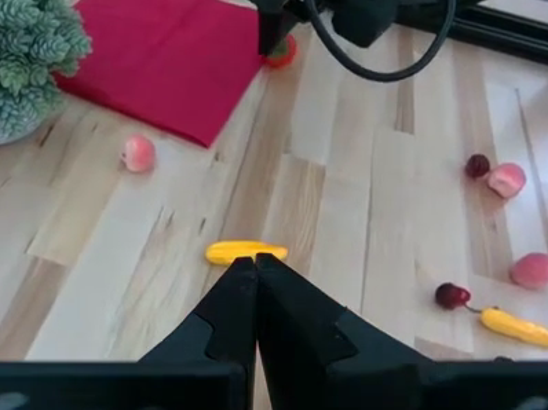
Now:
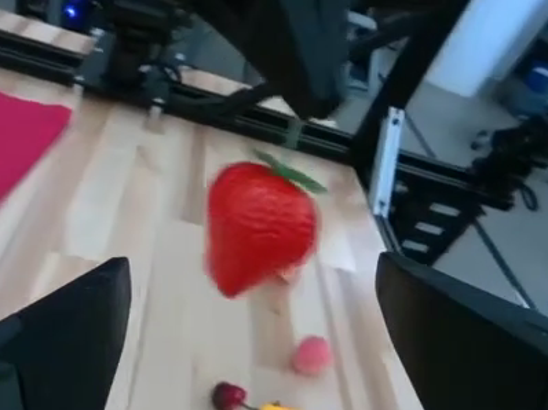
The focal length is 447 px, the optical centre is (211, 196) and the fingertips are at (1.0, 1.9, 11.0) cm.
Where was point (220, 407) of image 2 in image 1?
[444, 304]
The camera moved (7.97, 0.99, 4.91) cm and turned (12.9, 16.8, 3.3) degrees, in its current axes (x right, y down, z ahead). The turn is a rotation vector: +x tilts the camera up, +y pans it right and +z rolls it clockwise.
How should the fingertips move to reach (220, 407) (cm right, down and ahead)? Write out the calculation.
In image 1: (444, 304)
Lens distortion: small
With the camera's turn undone = (444, 304) rotated by (-12.9, -16.8, -3.3) degrees = (315, 391)
Parallax in x = 315 - 220 = 95 px
Pixels from centre = 315 - 211 = 104 px
Depth = (focal length · move right - pixels from centre · move ahead) / parallax = (447 · 7.97 - 104 · 4.91) / 95 = (3562.59 - 510.64) / 95 = 3051.95 / 95 = 32.1 cm
Right of the camera ≈ 0.7 cm
Down from the camera ≈ 15.3 cm
From the fingertips = (right, down, depth) - fingertips = (0.7, 15.3, 32.1) - (1.0, 1.9, 11.0) = (-0.3, 13.4, 21.1) cm
Would the fingertips close on that exact spot? no
